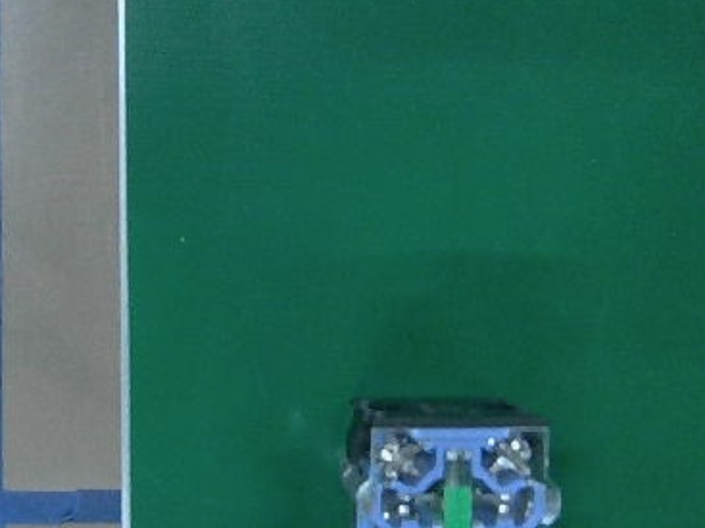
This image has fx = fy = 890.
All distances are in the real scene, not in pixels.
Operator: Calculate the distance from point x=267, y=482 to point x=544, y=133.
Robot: Somewhere around 9.1 centimetres.
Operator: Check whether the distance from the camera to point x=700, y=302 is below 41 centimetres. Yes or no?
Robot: yes
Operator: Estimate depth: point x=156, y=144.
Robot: 17.5 centimetres or so.
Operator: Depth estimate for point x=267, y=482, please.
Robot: Close to 18.1 centimetres.
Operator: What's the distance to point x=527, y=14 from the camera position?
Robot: Point x=527, y=14 sits about 18.3 centimetres away.
